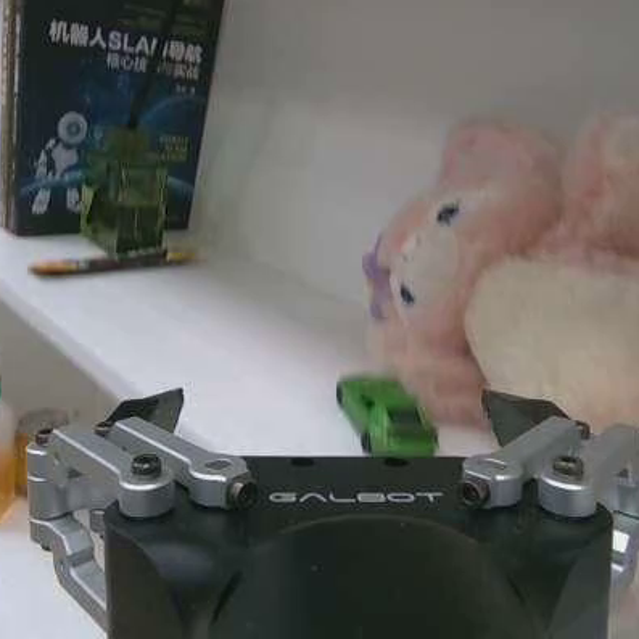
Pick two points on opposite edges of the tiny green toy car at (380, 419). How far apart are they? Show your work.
True size ≈ 3.6 cm
Opposite edges: (358, 433), (415, 399)
Size in the image = √((415 − 358)² + (433 − 399)²) = 66 px
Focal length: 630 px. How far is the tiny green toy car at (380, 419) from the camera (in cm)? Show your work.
Depth = focal length × true size / size in the image = 630 × 3.6 / 66 = 34.4 cm
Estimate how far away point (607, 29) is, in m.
0.390
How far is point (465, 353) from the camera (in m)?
0.374
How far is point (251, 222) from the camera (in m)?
0.641
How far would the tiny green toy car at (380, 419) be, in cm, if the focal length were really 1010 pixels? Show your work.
Depth = focal length × true size / size in the image = 1010 × 3.6 / 66 = 55.1 cm
